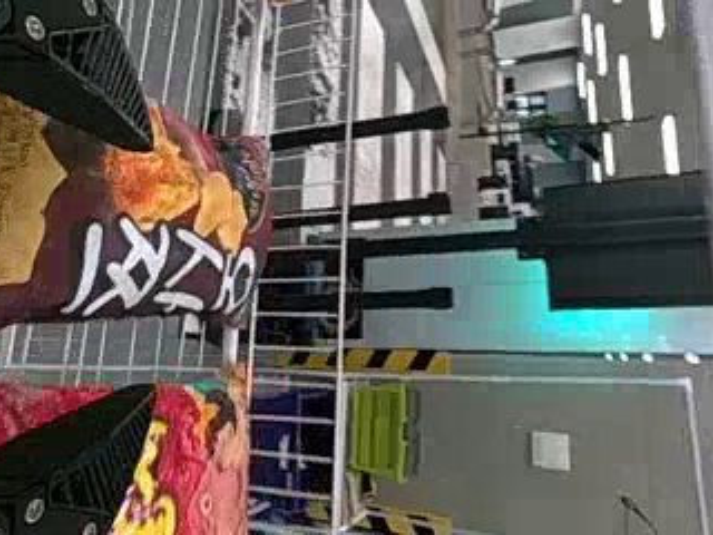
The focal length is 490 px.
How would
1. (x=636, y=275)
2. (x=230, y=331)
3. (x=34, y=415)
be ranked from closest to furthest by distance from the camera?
(x=34, y=415), (x=230, y=331), (x=636, y=275)

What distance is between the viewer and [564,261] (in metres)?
1.247

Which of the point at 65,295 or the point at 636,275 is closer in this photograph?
the point at 65,295

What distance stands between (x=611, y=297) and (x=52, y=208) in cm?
129.8

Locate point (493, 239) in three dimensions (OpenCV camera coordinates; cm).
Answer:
(35.1, -7.2, 125.3)

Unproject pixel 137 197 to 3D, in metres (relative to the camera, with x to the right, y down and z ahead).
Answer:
(-0.107, -0.034, 0.233)

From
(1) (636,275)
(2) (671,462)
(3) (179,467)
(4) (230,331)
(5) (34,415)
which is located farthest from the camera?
(2) (671,462)

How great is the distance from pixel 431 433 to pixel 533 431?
39.7cm

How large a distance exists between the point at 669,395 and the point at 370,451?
3.465 feet

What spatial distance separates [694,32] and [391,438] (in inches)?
61.48

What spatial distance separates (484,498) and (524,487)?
158mm

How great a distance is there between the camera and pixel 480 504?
185.5 cm

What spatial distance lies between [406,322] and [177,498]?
6.326 feet

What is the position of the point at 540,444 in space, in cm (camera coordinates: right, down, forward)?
(67.8, 65.5, 180.2)

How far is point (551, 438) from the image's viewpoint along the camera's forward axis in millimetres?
1790

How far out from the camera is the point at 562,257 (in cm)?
124.5

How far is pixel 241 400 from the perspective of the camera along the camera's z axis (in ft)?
1.105

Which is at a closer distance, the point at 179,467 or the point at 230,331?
the point at 179,467

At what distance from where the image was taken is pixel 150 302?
25.5 cm

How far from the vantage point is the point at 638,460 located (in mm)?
1688

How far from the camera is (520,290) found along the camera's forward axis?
1.986m

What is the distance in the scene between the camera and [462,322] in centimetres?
205.1

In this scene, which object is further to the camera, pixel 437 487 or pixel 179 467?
pixel 437 487
